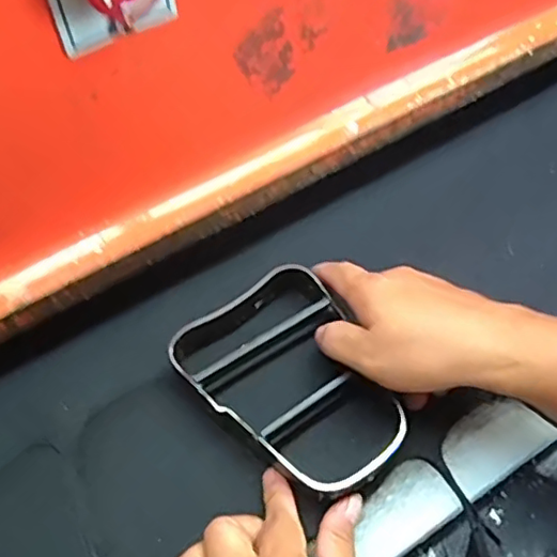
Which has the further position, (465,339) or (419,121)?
(419,121)

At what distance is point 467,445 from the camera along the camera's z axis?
41.2cm

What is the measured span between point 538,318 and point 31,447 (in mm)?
311

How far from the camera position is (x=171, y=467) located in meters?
0.402

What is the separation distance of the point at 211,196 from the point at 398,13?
6.91 inches

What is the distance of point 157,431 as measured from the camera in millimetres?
413

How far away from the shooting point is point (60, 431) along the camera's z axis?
1.331 feet

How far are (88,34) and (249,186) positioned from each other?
0.504ft

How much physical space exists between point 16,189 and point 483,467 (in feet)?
1.074

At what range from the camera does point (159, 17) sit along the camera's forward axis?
33.1 centimetres

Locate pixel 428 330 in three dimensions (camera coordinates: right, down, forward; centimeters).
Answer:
(8.3, 2.9, 35.8)

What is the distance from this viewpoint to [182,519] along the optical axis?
0.385 m

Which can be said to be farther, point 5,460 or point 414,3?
point 414,3

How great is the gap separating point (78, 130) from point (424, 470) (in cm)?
29.1

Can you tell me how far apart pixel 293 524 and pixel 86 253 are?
0.204m

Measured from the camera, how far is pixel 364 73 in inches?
18.57

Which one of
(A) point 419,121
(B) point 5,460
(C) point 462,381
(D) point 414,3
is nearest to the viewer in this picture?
(C) point 462,381

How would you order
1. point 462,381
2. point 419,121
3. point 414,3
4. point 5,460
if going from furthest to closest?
point 419,121, point 414,3, point 5,460, point 462,381

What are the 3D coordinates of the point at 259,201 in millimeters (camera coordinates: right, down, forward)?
(-13, -53, 449)

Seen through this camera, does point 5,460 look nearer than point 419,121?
Yes

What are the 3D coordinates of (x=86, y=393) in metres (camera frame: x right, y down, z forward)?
(-0.126, 0.076, 0.421)

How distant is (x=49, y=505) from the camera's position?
1.238 ft

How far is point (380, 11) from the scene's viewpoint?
0.427 meters
